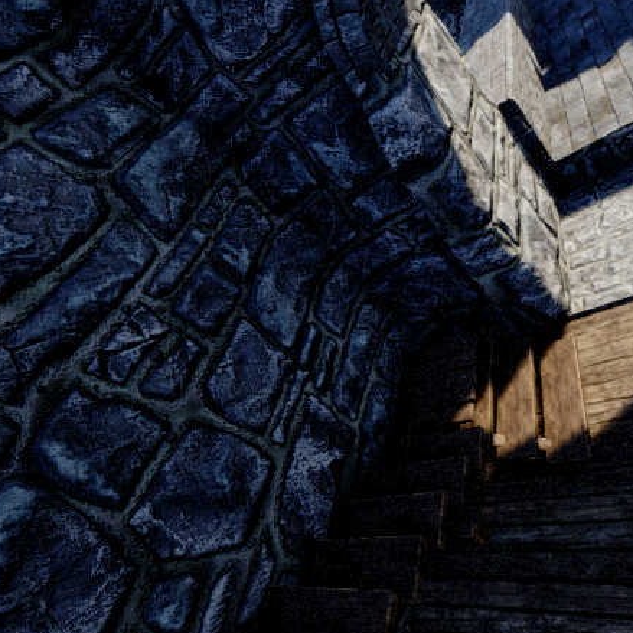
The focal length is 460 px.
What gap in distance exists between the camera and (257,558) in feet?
10.3

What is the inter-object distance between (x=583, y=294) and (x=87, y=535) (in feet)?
14.7

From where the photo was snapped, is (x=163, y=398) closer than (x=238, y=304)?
Yes

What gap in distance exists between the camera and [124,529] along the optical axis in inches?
106

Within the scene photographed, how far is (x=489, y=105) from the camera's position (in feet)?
15.4

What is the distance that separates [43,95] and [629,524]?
484 cm

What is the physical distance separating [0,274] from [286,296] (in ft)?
6.52

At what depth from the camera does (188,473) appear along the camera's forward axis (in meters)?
3.01

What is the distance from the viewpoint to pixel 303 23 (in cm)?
307

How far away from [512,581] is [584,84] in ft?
20.0

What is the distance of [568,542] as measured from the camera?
3.27 metres

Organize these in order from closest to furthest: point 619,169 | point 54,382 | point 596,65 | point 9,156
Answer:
1. point 54,382
2. point 9,156
3. point 619,169
4. point 596,65

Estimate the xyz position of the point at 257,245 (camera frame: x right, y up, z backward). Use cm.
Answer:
(-48, 62, -399)

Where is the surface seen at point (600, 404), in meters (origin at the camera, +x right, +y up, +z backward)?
(2.36, -0.72, -3.65)

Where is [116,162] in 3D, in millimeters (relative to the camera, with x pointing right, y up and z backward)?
(-1384, 1095, -3326)

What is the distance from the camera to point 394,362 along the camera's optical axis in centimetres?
478

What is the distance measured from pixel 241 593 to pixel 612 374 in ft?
10.7

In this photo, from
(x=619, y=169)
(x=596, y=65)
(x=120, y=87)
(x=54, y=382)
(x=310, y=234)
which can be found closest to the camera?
(x=54, y=382)

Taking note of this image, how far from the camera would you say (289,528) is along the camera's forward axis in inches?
132

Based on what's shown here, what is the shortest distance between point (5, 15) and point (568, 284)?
517 cm

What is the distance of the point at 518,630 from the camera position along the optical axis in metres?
3.22

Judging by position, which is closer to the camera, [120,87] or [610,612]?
[610,612]

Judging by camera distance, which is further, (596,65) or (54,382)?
(596,65)
